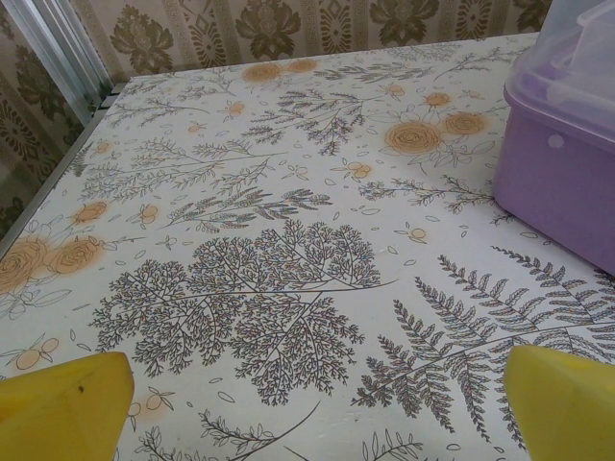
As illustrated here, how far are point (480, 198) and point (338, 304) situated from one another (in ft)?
0.367

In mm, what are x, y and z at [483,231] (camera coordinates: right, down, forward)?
(97, 0, 208)

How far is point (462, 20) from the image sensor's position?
0.385 metres

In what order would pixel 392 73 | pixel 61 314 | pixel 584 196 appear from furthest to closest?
pixel 392 73, pixel 61 314, pixel 584 196

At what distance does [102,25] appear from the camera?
39.9 cm

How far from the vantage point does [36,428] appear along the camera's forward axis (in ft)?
0.214

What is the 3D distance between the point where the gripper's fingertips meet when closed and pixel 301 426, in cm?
7.6

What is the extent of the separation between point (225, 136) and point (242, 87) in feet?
0.265

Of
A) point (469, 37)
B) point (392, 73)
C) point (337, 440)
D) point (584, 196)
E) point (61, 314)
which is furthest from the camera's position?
point (469, 37)

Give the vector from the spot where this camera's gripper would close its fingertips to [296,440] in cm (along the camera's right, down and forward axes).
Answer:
(-0.8, 5.0, 5.6)

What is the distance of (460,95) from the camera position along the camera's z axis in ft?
0.994

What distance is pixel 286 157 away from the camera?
0.906 ft

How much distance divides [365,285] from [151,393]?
0.114 m

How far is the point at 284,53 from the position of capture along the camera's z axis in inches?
16.40

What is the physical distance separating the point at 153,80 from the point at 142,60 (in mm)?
55

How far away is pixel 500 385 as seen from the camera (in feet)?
0.506

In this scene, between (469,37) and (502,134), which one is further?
(469,37)

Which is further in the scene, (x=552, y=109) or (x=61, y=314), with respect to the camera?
(x=61, y=314)

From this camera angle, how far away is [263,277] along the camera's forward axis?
206 mm

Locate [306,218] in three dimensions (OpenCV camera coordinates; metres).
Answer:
(-0.003, -0.008, 0.232)

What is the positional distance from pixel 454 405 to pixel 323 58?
0.340 meters

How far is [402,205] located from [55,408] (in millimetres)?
197

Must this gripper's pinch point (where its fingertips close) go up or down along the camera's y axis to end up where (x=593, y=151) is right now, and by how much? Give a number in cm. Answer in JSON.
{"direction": "up", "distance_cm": 6.8}

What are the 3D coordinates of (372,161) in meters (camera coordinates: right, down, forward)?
(0.043, -0.048, 0.260)

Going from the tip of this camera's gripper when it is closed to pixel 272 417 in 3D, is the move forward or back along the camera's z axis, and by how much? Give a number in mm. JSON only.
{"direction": "forward", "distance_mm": 63}

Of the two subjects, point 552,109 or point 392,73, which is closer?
point 552,109

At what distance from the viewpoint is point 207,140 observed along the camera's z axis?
0.994ft
